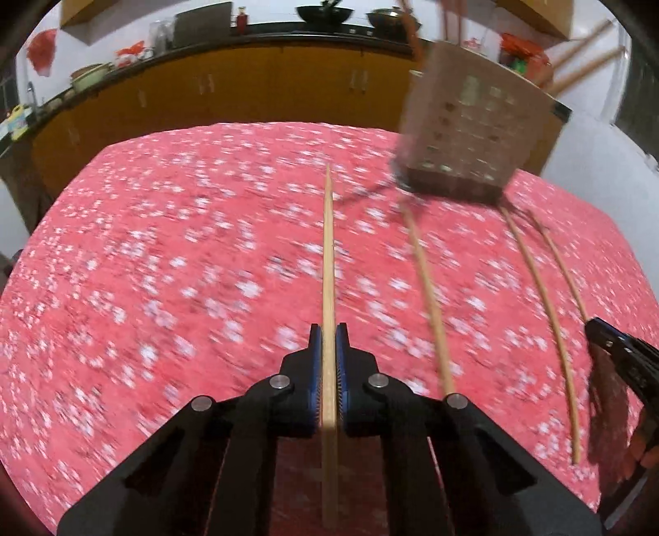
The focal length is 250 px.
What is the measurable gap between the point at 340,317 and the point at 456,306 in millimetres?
77

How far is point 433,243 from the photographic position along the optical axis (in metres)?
0.18

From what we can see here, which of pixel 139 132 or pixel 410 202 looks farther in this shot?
pixel 139 132

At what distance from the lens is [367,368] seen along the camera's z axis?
0.261ft

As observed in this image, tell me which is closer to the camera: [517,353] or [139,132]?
[517,353]

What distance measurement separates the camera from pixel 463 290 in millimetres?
159

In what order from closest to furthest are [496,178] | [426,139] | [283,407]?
[283,407]
[426,139]
[496,178]

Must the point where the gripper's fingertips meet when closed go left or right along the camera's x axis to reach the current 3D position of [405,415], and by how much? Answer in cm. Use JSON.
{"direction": "right", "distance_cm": 2.0}

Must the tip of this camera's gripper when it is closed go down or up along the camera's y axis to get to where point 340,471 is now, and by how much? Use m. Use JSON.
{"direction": "down", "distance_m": 0.058}

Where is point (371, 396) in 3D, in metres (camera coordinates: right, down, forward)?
(0.013, 0.038, 0.067)

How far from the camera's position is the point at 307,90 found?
1034mm

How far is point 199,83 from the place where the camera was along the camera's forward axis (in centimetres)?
90.2

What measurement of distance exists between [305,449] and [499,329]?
0.461ft

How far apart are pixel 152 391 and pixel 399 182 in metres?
0.26

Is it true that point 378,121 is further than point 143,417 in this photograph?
Yes

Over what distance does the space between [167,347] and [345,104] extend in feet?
4.39

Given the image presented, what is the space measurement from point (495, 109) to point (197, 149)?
0.31 metres

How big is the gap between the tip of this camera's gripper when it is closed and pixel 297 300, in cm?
2.7

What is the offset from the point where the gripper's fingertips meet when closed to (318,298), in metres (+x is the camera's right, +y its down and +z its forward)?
(-0.006, -0.017, 0.015)

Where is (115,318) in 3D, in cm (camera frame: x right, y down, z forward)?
(-13.7, 3.3, 11.8)

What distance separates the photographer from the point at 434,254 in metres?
0.18

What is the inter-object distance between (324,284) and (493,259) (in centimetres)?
14.6

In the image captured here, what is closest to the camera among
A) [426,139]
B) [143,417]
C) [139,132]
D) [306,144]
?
[143,417]

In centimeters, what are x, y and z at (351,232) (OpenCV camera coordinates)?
(1.6, -2.5, 18.1)

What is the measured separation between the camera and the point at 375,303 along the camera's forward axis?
147 millimetres

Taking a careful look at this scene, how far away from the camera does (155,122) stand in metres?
1.01

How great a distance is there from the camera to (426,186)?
222 mm
